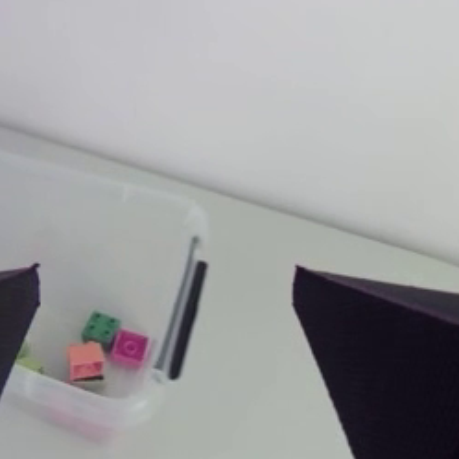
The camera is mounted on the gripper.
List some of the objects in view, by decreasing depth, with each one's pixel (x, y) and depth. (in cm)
1. green toy block: [102, 329], 39.8 cm
2. pink toy block: [129, 349], 38.8 cm
3. pink toy block: [87, 360], 34.2 cm

